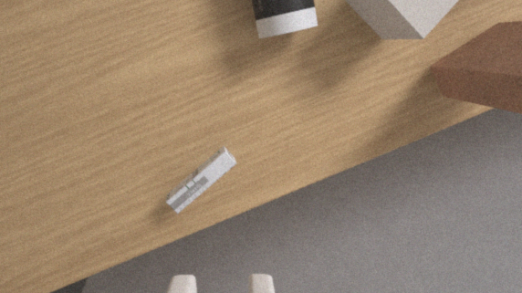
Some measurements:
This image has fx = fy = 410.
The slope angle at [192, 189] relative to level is 1°.
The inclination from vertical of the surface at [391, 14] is 0°.
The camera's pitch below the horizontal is 73°.
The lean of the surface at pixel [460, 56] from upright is 0°.
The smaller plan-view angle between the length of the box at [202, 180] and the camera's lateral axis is 40°.
